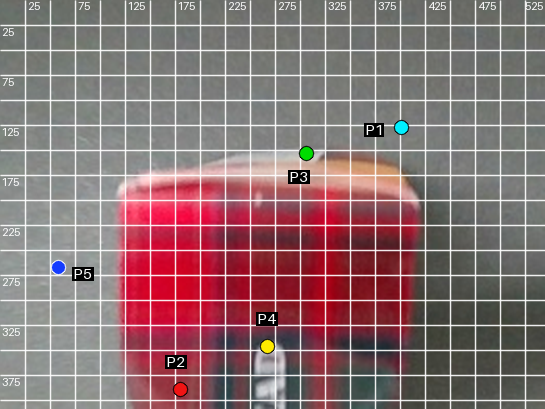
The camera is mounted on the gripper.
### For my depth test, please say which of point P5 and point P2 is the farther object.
point P5

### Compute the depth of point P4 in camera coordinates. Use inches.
roughly 4.5 inches

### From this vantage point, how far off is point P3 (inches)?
roughly 8.9 inches

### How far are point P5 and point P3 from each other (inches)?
roughly 3.0 inches

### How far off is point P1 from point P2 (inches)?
roughly 5.1 inches

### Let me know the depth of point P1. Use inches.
roughly 8.8 inches

